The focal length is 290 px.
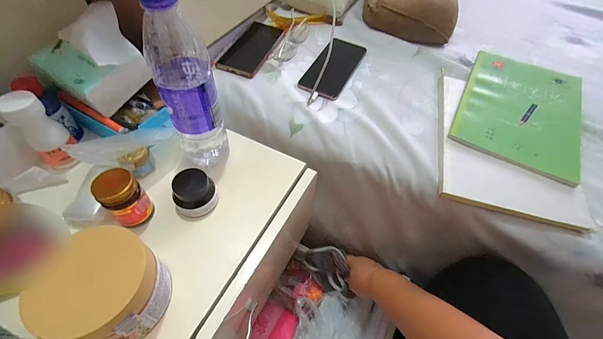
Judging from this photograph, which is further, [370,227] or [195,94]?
[370,227]

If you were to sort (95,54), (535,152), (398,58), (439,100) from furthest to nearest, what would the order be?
(398,58)
(439,100)
(535,152)
(95,54)

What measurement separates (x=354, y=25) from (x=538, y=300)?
56.4 centimetres

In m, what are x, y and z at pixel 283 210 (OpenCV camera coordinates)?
(-0.024, 0.054, 0.382)

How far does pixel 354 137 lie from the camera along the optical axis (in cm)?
44.4

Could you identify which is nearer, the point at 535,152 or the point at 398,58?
the point at 535,152

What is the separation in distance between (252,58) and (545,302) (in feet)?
2.042

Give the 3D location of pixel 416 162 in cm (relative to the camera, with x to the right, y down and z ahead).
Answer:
(16.8, -1.1, 41.8)

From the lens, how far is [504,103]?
0.468m

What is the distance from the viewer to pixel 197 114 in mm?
338

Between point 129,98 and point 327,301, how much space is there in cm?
47.2

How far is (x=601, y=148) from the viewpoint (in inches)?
16.92

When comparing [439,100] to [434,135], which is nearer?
[434,135]

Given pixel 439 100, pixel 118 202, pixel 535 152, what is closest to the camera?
pixel 118 202

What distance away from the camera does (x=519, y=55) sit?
1.935ft

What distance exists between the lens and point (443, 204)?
40.2cm

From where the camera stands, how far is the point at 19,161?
36.4cm

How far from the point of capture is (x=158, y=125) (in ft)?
1.324

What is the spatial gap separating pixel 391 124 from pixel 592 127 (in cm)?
31.3

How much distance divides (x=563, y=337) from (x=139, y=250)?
0.477m

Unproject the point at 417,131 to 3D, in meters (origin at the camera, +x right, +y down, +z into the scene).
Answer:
(0.181, -0.060, 0.447)

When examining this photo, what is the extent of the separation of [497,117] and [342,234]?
12.86 inches
